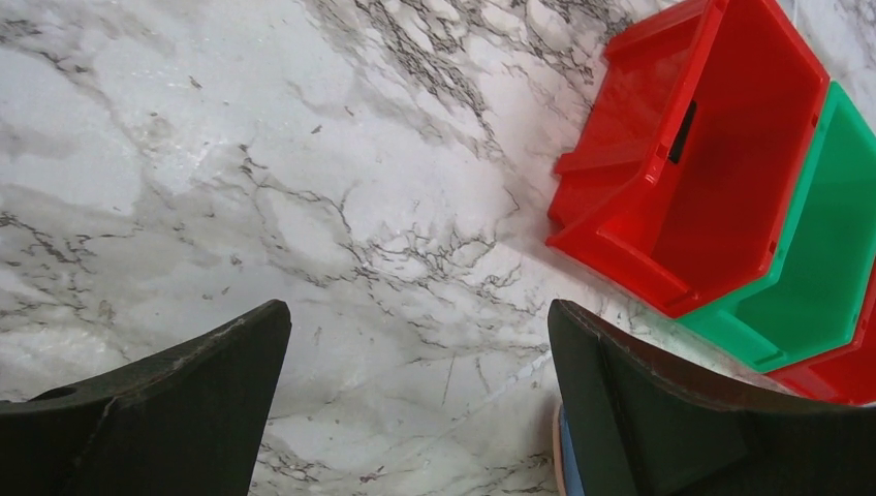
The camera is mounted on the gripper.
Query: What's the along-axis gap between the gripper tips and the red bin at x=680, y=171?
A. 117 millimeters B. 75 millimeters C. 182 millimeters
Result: C
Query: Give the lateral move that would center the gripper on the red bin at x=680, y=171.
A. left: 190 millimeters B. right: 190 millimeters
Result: B
